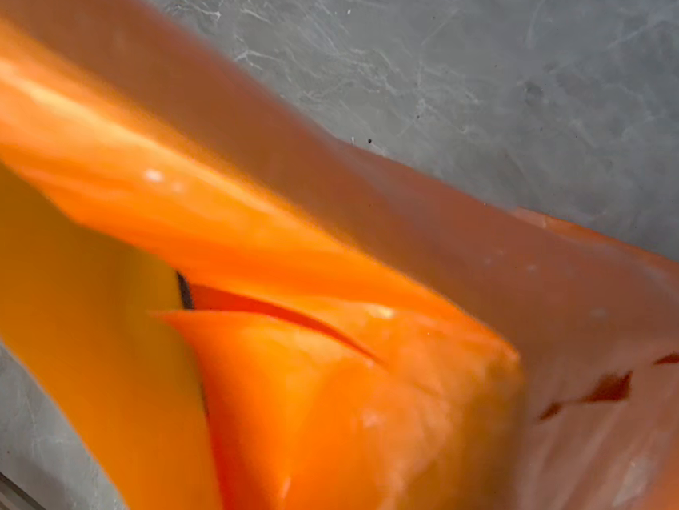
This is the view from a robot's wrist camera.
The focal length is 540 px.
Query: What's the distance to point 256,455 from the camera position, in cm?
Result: The depth of point 256,455 is 7.3 cm.
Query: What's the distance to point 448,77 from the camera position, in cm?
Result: The depth of point 448,77 is 21.2 cm.
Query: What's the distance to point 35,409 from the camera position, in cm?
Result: The depth of point 35,409 is 51.6 cm.
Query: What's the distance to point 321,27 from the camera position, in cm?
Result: The depth of point 321,27 is 25.8 cm.
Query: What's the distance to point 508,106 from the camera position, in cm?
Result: The depth of point 508,106 is 19.4 cm.
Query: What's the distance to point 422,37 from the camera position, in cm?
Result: The depth of point 422,37 is 22.0 cm.
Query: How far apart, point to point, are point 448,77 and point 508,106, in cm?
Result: Between point 448,77 and point 508,106, the distance is 2.9 cm.
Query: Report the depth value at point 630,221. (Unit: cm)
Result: Measured from the camera, point 630,221 is 16.5 cm away.
